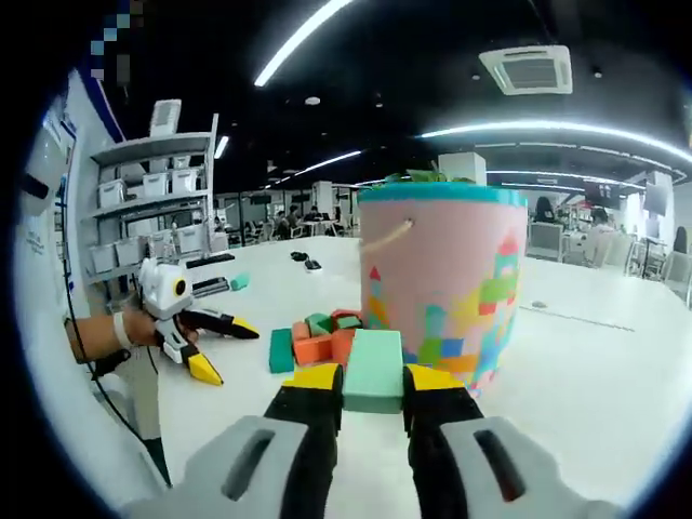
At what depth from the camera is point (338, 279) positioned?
0.620m

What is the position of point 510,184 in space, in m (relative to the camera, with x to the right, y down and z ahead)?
(3.922, -2.151, 4.911)

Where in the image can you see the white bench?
[606, 358]

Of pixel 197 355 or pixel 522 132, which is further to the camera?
pixel 522 132

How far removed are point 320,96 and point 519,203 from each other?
345.6 centimetres

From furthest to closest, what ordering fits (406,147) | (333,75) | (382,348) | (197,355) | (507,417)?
(406,147) > (333,75) > (197,355) > (507,417) > (382,348)

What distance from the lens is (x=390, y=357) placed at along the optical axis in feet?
0.387

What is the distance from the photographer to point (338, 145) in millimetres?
4487

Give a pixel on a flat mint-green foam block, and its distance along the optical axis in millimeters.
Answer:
(374, 371), 107 millimeters

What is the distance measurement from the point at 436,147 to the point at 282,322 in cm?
548.0

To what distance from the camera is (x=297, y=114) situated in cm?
299.5

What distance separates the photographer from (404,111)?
3.071m

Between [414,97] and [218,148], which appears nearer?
[414,97]

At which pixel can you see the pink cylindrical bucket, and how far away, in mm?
(443,283), 171 mm

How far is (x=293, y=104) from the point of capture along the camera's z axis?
2.683 m

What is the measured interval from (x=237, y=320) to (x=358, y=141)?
4.813 m

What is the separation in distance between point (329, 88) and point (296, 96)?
0.498 m

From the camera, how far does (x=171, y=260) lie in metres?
1.488

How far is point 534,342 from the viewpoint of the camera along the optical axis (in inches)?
10.06

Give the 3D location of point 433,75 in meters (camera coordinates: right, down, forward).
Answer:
(0.832, -2.304, 1.954)
